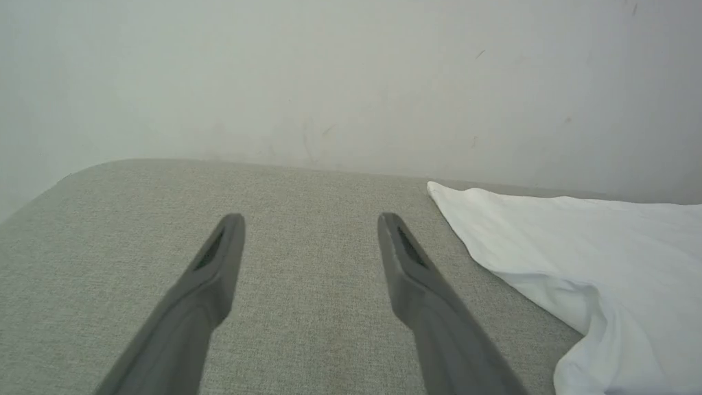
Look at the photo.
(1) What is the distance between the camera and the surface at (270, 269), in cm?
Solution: 25.1 cm
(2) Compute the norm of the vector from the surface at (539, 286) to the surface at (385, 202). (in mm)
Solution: 148 mm
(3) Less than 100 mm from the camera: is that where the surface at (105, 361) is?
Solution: No
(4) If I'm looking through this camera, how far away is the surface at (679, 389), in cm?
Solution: 19.4 cm
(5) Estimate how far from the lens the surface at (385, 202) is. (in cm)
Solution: 34.5 cm
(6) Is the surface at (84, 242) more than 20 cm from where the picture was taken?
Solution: Yes
